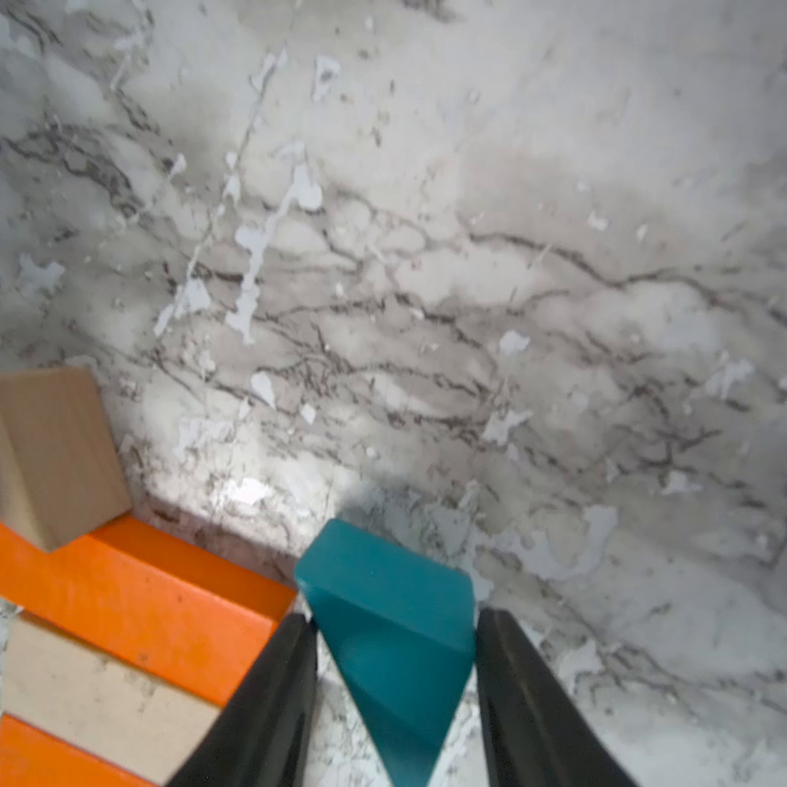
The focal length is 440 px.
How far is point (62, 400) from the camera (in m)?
0.11
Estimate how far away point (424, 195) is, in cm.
10.5
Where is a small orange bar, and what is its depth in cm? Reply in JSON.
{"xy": [130, 588], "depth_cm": 11.4}
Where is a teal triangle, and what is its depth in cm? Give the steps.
Pixel: (393, 605)
Edge pixels: (340, 671), (474, 607)
Apparent span = √((474 - 340)² + (671 - 607)²) = 148 px
Physical span ≈ 3.0 cm
Distance = focal length · physical span / apparent span = 440 · 3.0 / 148 = 8.9 cm
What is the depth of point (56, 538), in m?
0.10
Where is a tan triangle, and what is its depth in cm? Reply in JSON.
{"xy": [12, 435], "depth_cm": 10.0}
